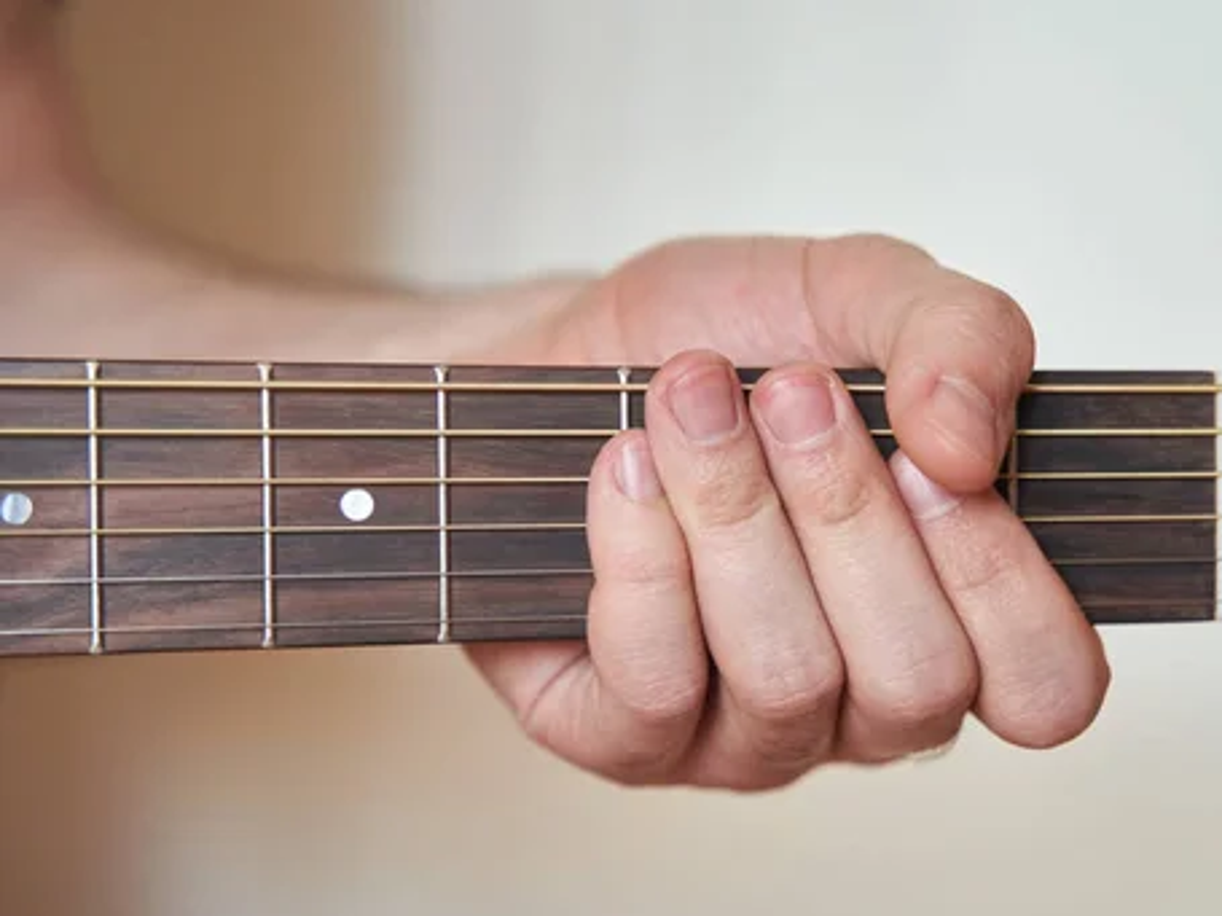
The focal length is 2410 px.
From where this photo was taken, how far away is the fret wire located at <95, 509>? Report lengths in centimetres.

42.6

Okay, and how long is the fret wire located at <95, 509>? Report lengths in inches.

2.0

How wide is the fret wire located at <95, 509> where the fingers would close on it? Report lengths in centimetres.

0.2

